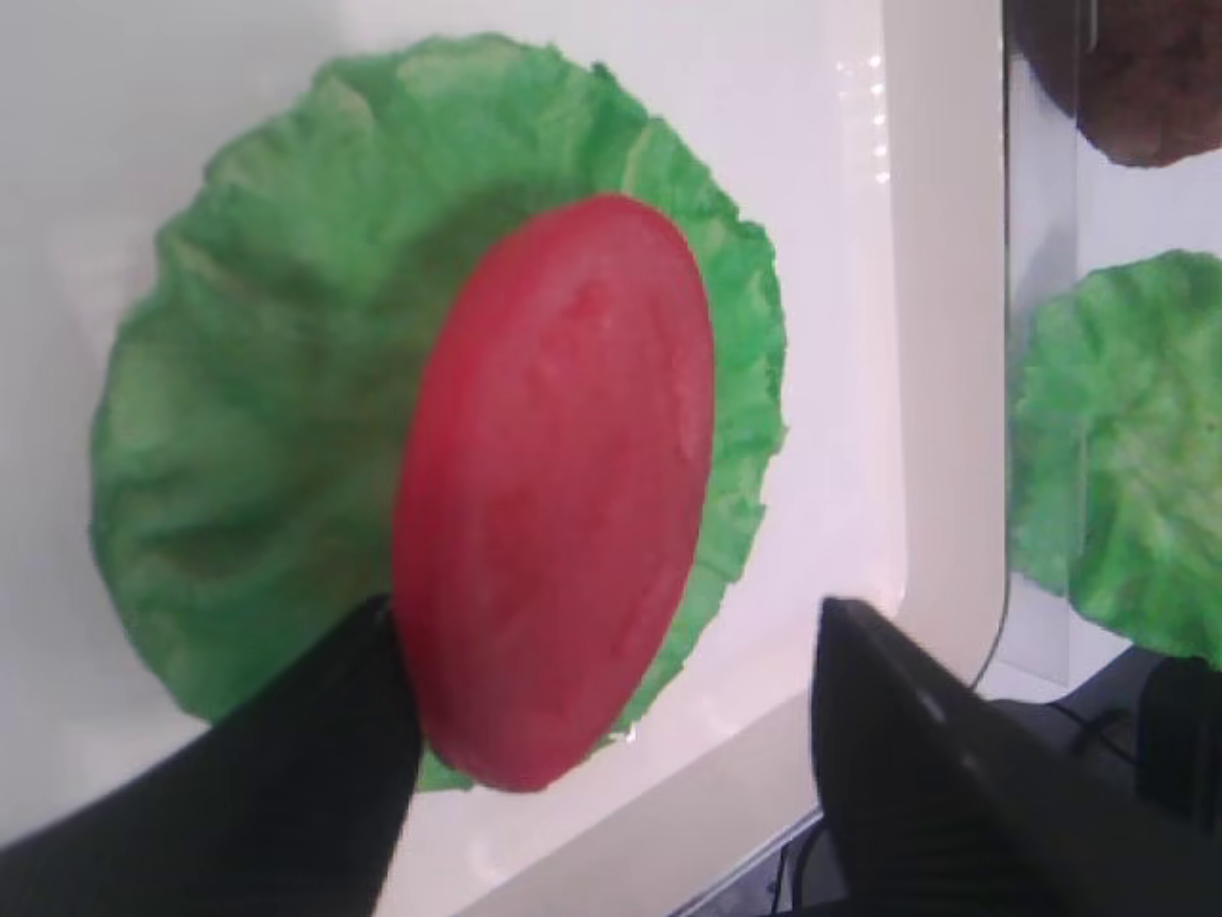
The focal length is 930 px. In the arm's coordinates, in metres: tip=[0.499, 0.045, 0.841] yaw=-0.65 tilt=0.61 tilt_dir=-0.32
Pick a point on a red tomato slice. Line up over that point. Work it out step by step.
Red tomato slice: pixel (556, 499)
Going straight down, the gripper lands at: (602, 621)
Gap right in the image ~ -0.008 m
Gap up in the image ~ 0.019 m
Image right, in the arm's axes = (cos(yaw), sin(yaw)) = (cos(-0.65), sin(-0.65)) = (0.796, -0.605)
Image up, in the arm's axes = (-sin(yaw), cos(yaw)) = (0.605, 0.796)
Move = gap right * image right + gap up * image up = -0.008 * (0.796, -0.605) + 0.019 * (0.605, 0.796) = (0.005, 0.020) m
Target = tip + move = (0.499, 0.045) + (0.005, 0.020) = (0.504, 0.065) m
Distance to move = sqrt(0.005**2 + 0.020**2) = 0.021 m
Lined up before the move (within 0.02 m)? 0.021 >= 0.02, so no
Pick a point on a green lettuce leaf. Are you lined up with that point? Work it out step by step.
Green lettuce leaf: pixel (230, 442)
Going straight down, the gripper lands at: (602, 621)
Gap right in the image ~ -0.038 m
Gap up in the image ~ 0.024 m
Image right, in the arm's axes = (cos(yaw), sin(yaw)) = (cos(-0.65), sin(-0.65)) = (0.796, -0.605)
Image up, in the arm's axes = (-sin(yaw), cos(yaw)) = (0.605, 0.796)
Move = gap right * image right + gap up * image up = -0.038 * (0.796, -0.605) + 0.024 * (0.605, 0.796) = (-0.016, 0.042) m
Target = tip + move = (0.499, 0.045) + (-0.016, 0.042) = (0.483, 0.087) m
Distance to move = sqrt((-0.016)**2 + 0.042**2) = 0.045 m
Lined up (within 0.02 m)? 0.045 >= 0.02, so no
